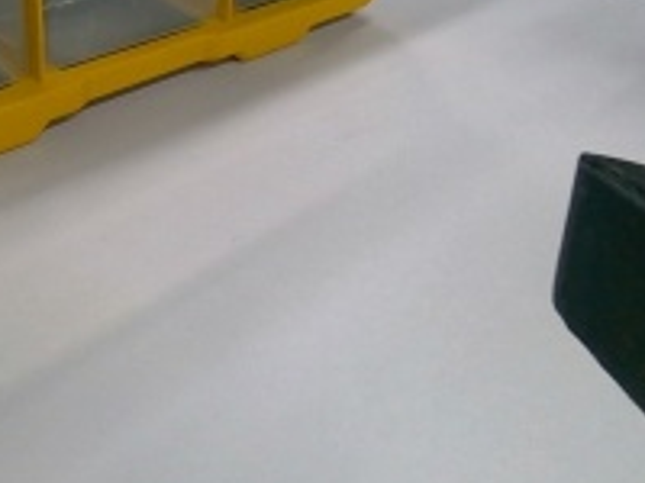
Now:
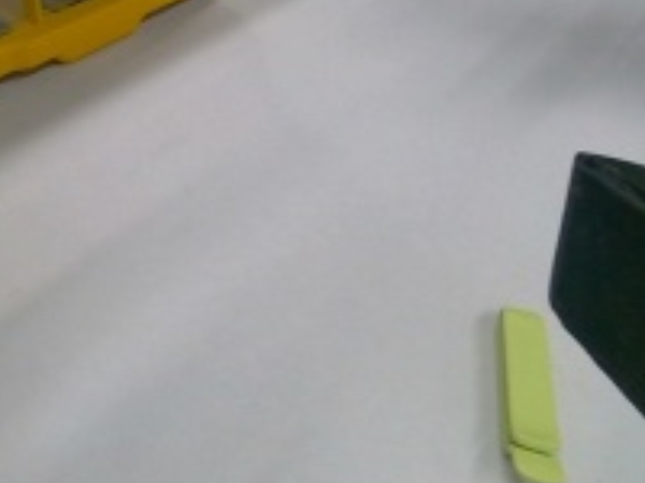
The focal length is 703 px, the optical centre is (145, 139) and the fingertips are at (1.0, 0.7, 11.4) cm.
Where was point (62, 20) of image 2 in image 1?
[244, 21]
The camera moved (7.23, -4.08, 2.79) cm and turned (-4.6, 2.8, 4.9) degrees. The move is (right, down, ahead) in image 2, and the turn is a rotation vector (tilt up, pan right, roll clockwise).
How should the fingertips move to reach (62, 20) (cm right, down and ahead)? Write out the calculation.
Match in image 1: (244, 21)
Lens distortion: small
Without the rotation = (244, 21) rotated by (4.6, -2.8, -4.9) degrees = (198, -44)
Disparity in x = 198 - 62 = 136 px
Pixels from centre = 198 - 145 = 53 px
Depth = (focal length * move right - pixels from centre * move ahead) / disparity = (703 * 7.23 - 53 * 2.79) / 136 = (5082.69 - 147.87) / 136 = 4934.82 / 136 = 36.3 cm
Right of the camera = (x - centre x) * depth / focal length = (62 - 145) * 36.3 / 703 = -4.3 cm
Down from the camera = (y - centre y) * depth / focal length = (20 - 139) * 36.3 / 703 = -6.1 cm
Offset = (right, down, depth) - fingertips = (-4.3, -6.1, 36.3) - (1.0, 0.7, 11.4) = (-5.3, -6.8, 24.9) cm
Between the fingers? no
